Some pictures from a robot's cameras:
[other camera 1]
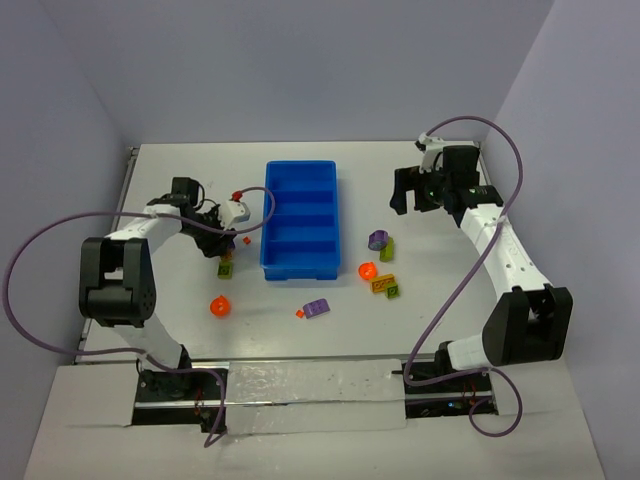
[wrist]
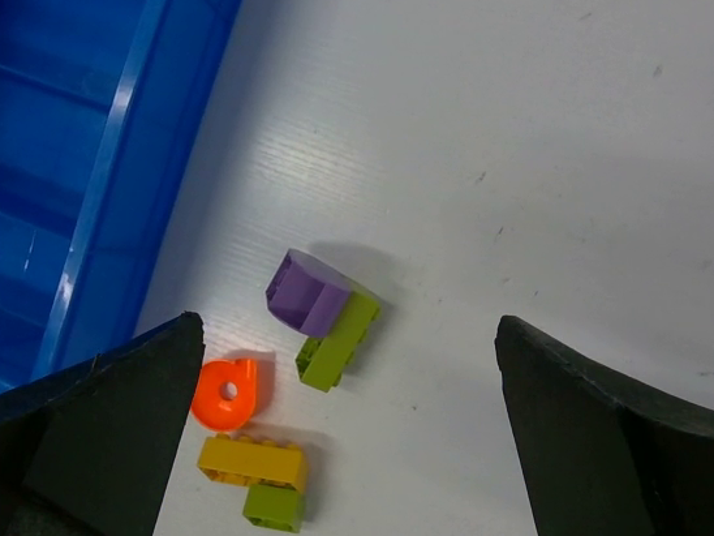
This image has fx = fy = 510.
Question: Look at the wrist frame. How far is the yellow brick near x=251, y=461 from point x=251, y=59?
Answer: 0.260 m

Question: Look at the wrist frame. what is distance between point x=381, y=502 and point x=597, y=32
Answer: 0.326 m

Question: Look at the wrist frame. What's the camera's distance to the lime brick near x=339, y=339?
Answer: 0.303 m

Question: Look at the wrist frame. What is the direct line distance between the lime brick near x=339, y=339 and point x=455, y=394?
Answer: 0.085 m

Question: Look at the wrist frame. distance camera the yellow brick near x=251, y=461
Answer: 0.319 m

